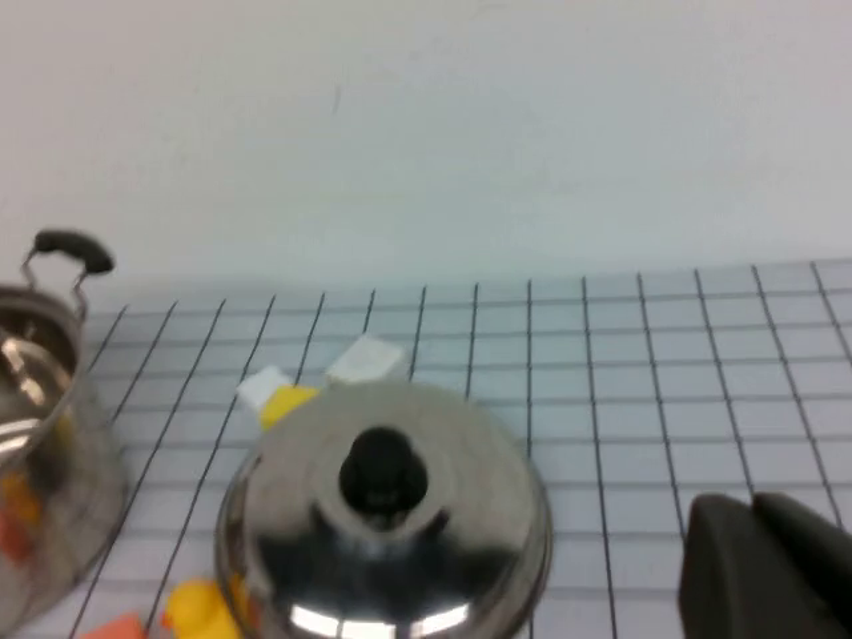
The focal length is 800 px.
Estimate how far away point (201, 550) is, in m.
0.566
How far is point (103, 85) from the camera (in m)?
0.669
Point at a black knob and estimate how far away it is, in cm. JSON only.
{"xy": [382, 473], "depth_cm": 47.3}
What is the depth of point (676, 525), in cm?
54.4
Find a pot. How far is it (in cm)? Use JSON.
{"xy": [63, 486], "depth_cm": 51.7}
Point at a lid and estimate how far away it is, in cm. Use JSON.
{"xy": [386, 515], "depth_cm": 48.9}
